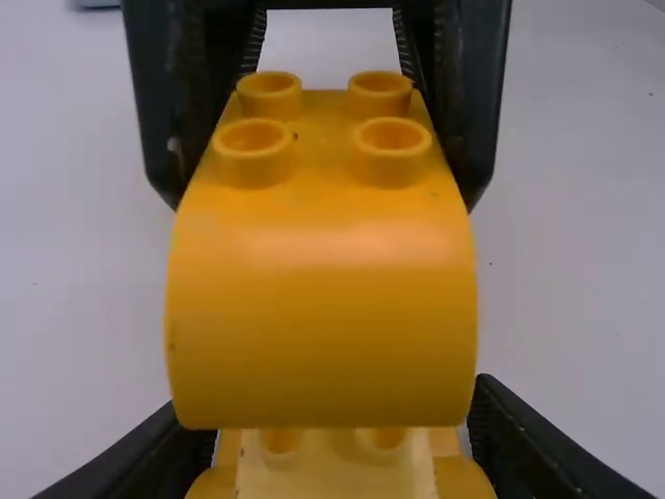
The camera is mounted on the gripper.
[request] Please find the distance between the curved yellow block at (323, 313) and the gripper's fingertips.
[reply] 6.0 cm
